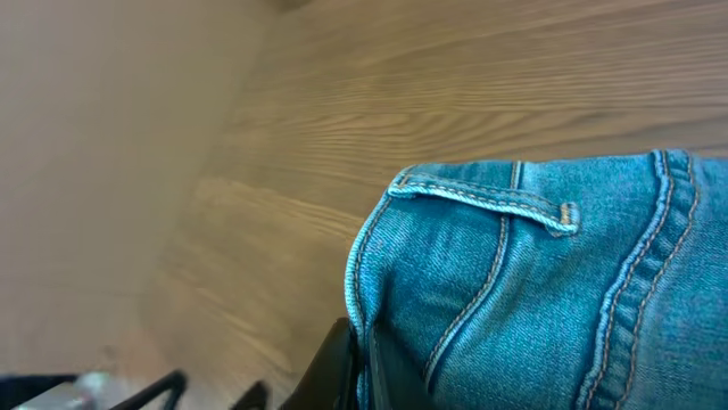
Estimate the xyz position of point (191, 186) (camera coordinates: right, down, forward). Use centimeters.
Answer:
(-33.2, -3.4, 72.2)

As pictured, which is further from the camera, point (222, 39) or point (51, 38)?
point (222, 39)

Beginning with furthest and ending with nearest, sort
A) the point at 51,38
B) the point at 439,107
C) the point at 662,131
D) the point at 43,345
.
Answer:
the point at 43,345
the point at 51,38
the point at 439,107
the point at 662,131

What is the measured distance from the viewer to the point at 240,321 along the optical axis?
45.4cm

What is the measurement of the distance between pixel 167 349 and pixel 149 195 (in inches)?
11.19

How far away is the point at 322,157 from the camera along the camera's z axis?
0.47m

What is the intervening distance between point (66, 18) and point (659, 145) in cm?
74.6

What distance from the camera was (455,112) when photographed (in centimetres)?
35.7

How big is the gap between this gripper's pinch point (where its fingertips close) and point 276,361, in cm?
32.9

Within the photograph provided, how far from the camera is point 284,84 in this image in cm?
63.9

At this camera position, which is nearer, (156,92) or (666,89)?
(666,89)

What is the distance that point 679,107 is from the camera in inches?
9.20

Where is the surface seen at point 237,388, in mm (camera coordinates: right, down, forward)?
(-138, 207, 409)

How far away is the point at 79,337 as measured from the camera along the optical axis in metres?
0.65

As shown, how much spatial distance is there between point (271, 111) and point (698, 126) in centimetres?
55.6

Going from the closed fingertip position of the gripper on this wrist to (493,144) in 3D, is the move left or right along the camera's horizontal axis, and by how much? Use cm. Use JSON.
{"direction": "right", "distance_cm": 11.3}

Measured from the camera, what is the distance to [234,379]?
0.42 meters

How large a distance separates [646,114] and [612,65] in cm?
5.2

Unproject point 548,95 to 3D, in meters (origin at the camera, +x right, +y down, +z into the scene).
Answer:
(0.153, -0.088, 0.298)

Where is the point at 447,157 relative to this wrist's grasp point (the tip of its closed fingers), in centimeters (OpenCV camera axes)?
(8.0, -7.7, 24.6)

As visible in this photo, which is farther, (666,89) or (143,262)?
(143,262)

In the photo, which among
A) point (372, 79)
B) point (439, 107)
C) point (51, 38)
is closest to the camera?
point (439, 107)

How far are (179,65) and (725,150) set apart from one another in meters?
0.74

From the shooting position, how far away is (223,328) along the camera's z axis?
1.549 feet

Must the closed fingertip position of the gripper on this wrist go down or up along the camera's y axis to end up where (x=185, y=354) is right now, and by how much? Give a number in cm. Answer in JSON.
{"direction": "down", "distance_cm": 17.5}

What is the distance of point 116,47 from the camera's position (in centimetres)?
59.6

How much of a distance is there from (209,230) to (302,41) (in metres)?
0.37
